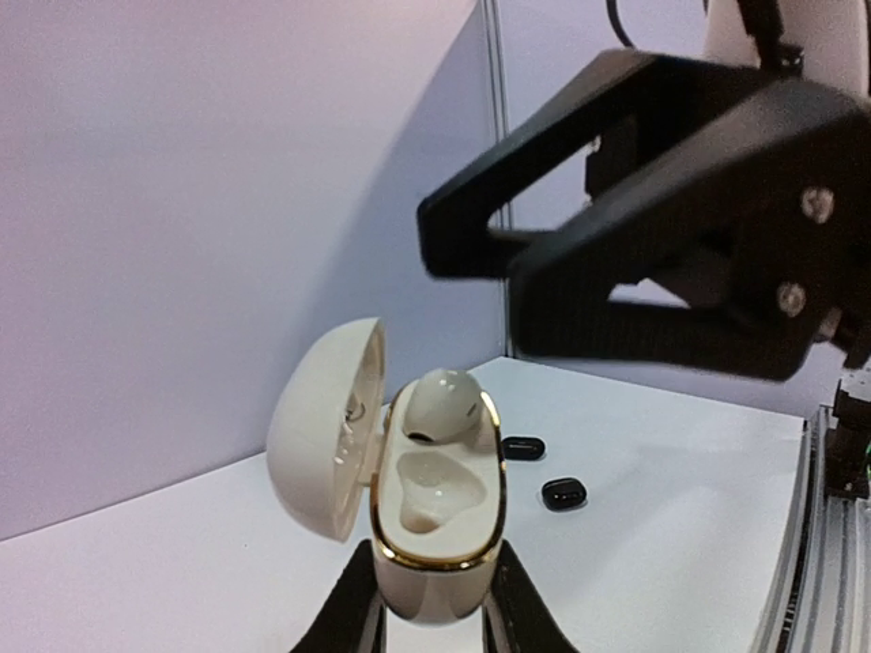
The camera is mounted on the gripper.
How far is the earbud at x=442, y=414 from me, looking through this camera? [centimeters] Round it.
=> 8 cm
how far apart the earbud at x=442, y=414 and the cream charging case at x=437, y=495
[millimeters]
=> 16 mm
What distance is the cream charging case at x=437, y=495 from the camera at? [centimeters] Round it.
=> 7 cm
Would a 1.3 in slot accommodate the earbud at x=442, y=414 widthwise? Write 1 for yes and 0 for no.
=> 1
